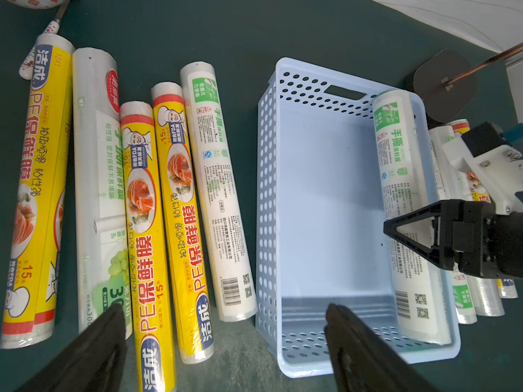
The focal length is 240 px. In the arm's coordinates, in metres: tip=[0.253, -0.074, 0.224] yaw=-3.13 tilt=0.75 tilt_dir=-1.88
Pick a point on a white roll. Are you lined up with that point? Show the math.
White roll: pixel (215, 180)
Where the gripper would land, going straight down: (185, 273)
Error right in the image ~ 0.031 m
Error up in the image ~ 0.099 m
Image right, in the arm's axes = (cos(yaw), sin(yaw)) = (cos(-3.13), sin(-3.13)) = (-1.000, -0.012)
Image up, in the arm's axes = (-sin(yaw), cos(yaw)) = (0.012, -1.000)
Move = error right * image right + error up * image up = 0.031 * (-1.000, -0.012) + 0.099 * (0.012, -1.000) = (-0.030, -0.099) m
Target = tip + move = (0.253, -0.074) + (-0.030, -0.099) = (0.223, -0.173) m
Length of the move = sqrt((-0.030)**2 + (-0.099)**2) = 0.103 m
Lined up (within 0.02 m)? 0.103 >= 0.02, so no
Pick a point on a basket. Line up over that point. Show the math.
Basket: pixel (323, 259)
Where the gripper would land, going straight down: (185, 273)
Error right in the image ~ 0.202 m
Error up in the image ~ 0.008 m
Image right, in the arm's axes = (cos(yaw), sin(yaw)) = (cos(-3.13), sin(-3.13)) = (-1.000, -0.012)
Image up, in the arm's axes = (-sin(yaw), cos(yaw)) = (0.012, -1.000)
Move = error right * image right + error up * image up = 0.202 * (-1.000, -0.012) + 0.008 * (0.012, -1.000) = (-0.202, -0.010) m
Target = tip + move = (0.253, -0.074) + (-0.202, -0.010) = (0.051, -0.084) m
Length of the move = sqrt((-0.202)**2 + (-0.010)**2) = 0.202 m
Already lined up (within 0.02 m)? 0.202 >= 0.02, so no
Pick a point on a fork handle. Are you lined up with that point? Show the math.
Fork handle: pixel (53, 28)
Where the gripper would land, going straight down: (185, 273)
Error right in the image ~ -0.173 m
Error up in the image ~ 0.276 m
Image right, in the arm's axes = (cos(yaw), sin(yaw)) = (cos(-3.13), sin(-3.13)) = (-1.000, -0.012)
Image up, in the arm's axes = (-sin(yaw), cos(yaw)) = (0.012, -1.000)
Move = error right * image right + error up * image up = -0.173 * (-1.000, -0.012) + 0.276 * (0.012, -1.000) = (0.176, -0.274) m
Target = tip + move = (0.253, -0.074) + (0.176, -0.274) = (0.429, -0.348) m
Length of the move = sqrt(0.176**2 + (-0.274)**2) = 0.326 m
Lined up (within 0.02 m)? 0.326 >= 0.02, so no
